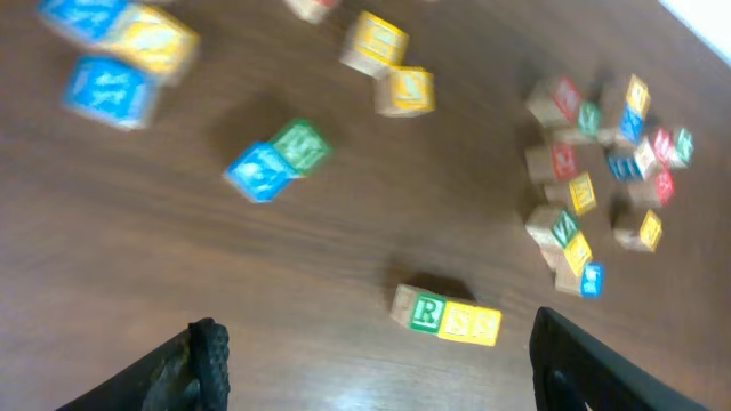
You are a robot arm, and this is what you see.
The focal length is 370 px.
Query: If you nudge a selection box from the yellow-faced cube near (151, 40) to the green-and-white-faced small wooden cube near (300, 144) on this image using arrow keys, do you press left or right?
Result: right
Query: To slide the blue-faced cube near (112, 89) to the nearest side edge of the photo, which way should it move, left or right?
Result: left
Query: Which edge of the image, right or left, is the blue cube near (85, 18) closer to than the gripper is?
Result: left
Query: Imagine showing someone this image flipped left-to-right; which object would they see farther left, the green-and-white-faced small wooden cube near (300, 144) or the blue-faced cube near (112, 89)?
Result: the green-and-white-faced small wooden cube
Query: In a NumPy image array indexed as img[row, col] with row 0 at the top, is the row index of the blue cube near (85, 18) smaller than that of the green-and-white-faced small wooden cube near (300, 144)?
Result: yes
Query: Would a small move of the gripper to the camera's right take it farther from the yellow-faced cube near (151, 40)?
Result: yes
